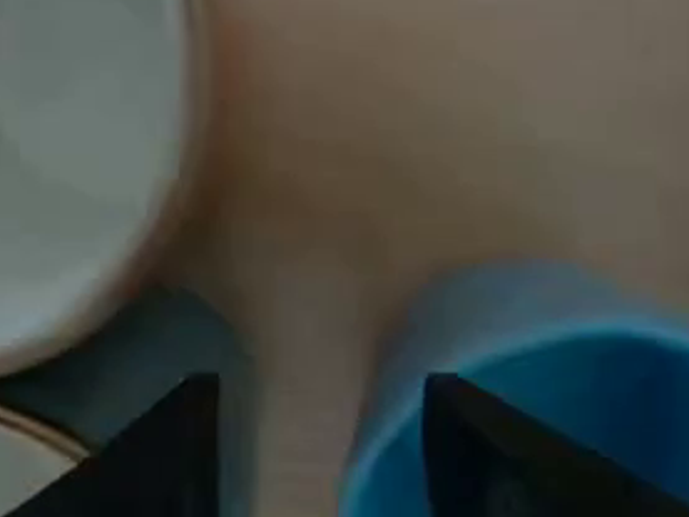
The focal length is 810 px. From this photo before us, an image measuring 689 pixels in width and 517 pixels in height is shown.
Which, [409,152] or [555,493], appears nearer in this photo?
[555,493]

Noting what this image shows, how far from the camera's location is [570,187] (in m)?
0.22

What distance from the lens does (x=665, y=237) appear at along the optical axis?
21.9 cm

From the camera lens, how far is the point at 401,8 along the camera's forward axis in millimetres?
211

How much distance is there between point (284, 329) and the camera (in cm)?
22.7

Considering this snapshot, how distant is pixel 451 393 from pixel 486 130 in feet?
0.42

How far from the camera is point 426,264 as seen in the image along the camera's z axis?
0.730 feet

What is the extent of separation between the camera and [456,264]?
22.2cm

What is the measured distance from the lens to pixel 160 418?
0.284ft

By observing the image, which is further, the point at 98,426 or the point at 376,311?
the point at 376,311

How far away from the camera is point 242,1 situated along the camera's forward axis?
8.35 inches

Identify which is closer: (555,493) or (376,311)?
(555,493)

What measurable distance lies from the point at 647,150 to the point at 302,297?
3.85 inches

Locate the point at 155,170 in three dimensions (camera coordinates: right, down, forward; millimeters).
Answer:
(-25, -12, 104)

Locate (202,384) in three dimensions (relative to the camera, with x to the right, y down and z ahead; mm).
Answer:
(-18, 16, 99)

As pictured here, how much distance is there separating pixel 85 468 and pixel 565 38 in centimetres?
17.6

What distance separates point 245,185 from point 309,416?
6.9 centimetres

